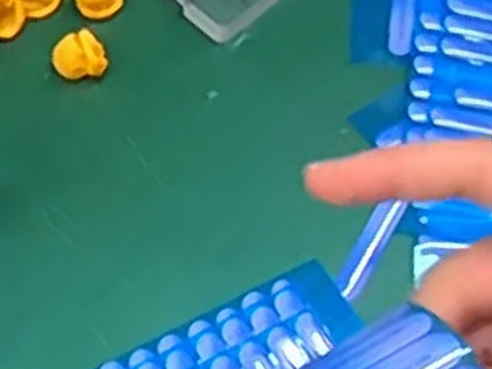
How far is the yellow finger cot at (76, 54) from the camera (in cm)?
39.7
